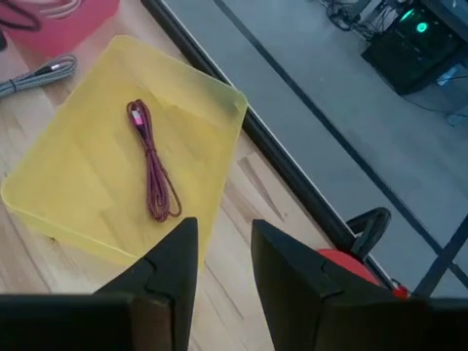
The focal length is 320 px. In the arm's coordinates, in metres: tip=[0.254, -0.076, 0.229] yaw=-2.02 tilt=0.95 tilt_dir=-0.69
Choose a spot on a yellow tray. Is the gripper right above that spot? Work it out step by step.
Yellow tray: pixel (127, 155)
Where the gripper would land: (127, 322)
Error right in the picture ~ -0.021 m
Error up in the picture ~ 0.187 m
Picture right, in the arm's axes = (cos(yaw), sin(yaw)) = (cos(-2.02), sin(-2.02)) = (-0.434, -0.901)
Picture up, in the arm's axes = (-sin(yaw), cos(yaw)) = (0.901, -0.434)
Move = error right * picture right + error up * picture up = -0.021 * (-0.434, -0.901) + 0.187 * (0.901, -0.434) = (0.178, -0.062) m
Goal = tip + move = (0.254, -0.076) + (0.178, -0.062) = (0.432, -0.138) m
Distance to move = sqrt(0.178**2 + (-0.062)**2) = 0.188 m
Lined up (within 0.02 m)? 0.188 >= 0.02, so no
